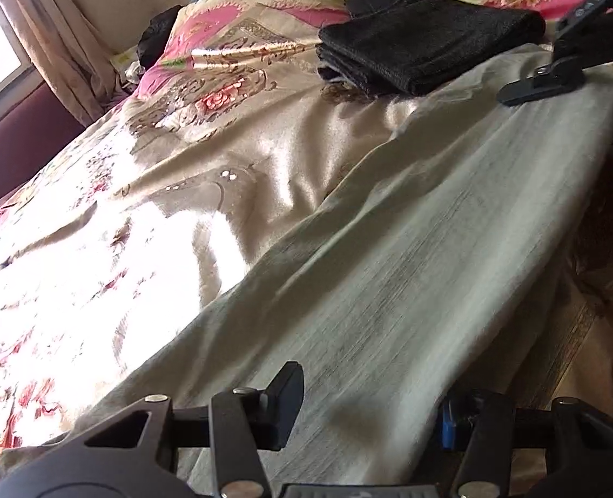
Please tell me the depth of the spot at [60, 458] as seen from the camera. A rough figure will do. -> 6cm
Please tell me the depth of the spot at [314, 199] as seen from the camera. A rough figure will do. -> 31cm
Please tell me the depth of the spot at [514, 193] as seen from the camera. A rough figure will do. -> 16cm
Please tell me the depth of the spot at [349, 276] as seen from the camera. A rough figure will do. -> 19cm
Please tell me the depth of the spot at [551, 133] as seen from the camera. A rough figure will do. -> 17cm
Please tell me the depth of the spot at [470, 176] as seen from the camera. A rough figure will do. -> 19cm
